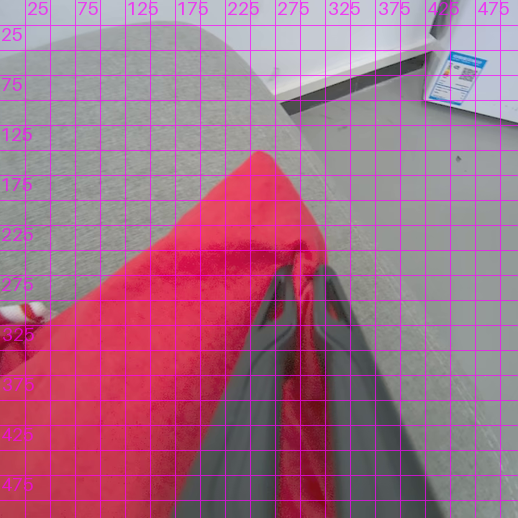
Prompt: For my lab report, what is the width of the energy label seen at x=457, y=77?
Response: 77 millimetres

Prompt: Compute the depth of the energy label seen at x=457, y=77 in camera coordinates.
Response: 735 millimetres

